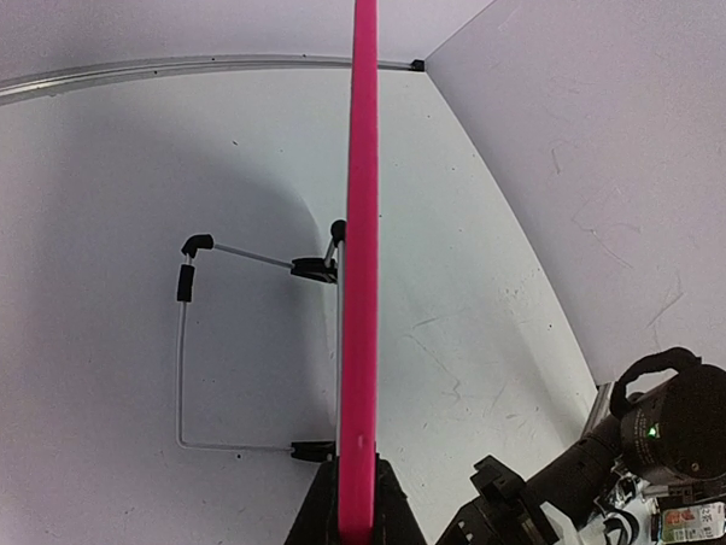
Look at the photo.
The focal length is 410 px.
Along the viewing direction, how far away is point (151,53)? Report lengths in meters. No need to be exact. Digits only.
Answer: 0.36
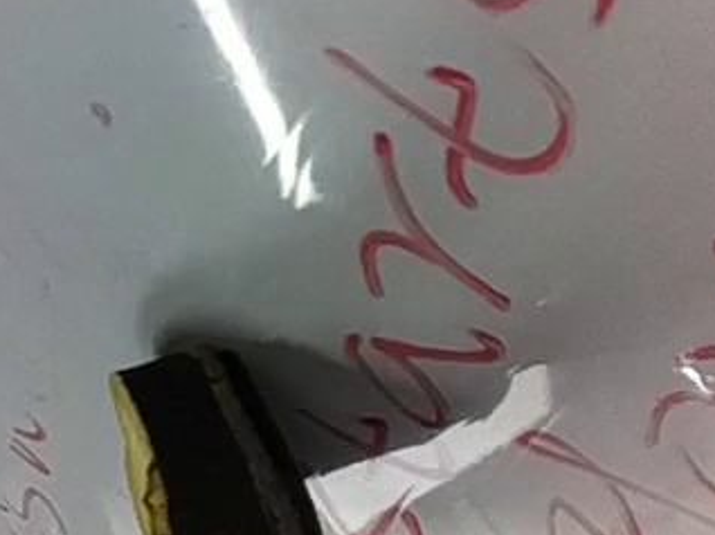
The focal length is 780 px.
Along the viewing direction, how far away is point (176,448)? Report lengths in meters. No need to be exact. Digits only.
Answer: 0.10
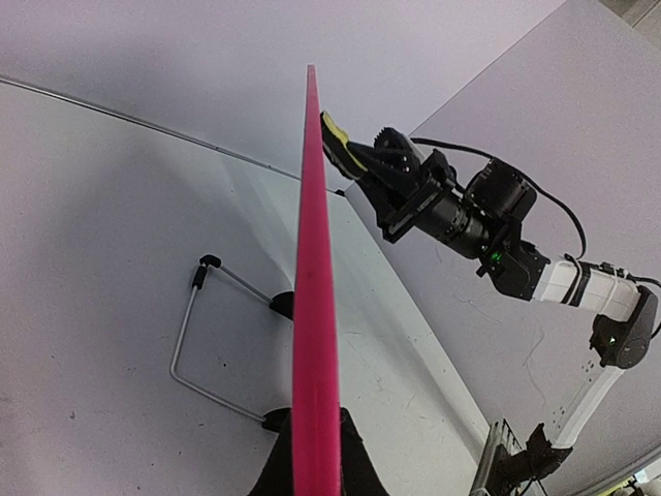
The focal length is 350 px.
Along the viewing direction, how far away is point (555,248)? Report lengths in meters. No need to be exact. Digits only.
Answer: 0.69
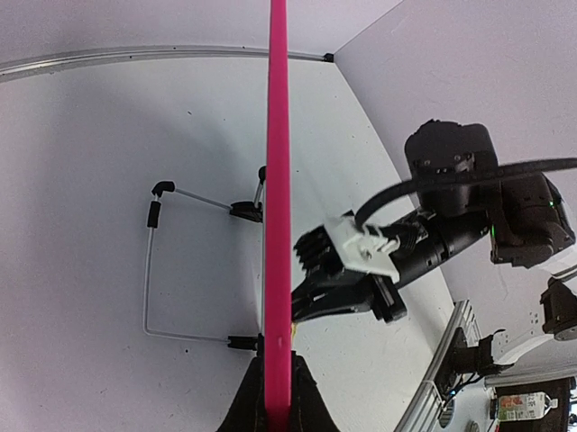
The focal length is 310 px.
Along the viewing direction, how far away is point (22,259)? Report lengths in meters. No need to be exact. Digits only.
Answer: 0.21
